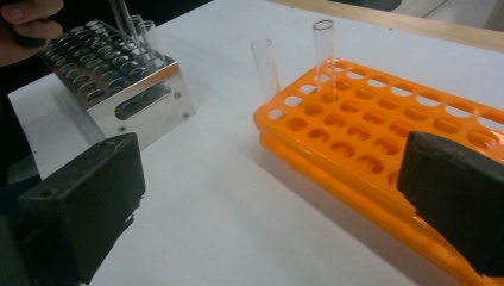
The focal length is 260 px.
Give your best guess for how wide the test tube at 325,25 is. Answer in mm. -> approx. 15 mm
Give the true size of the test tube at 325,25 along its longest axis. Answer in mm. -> approx. 71 mm
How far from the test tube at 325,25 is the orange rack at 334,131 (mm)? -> approx. 80 mm
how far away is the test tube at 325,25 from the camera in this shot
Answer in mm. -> approx. 189 mm
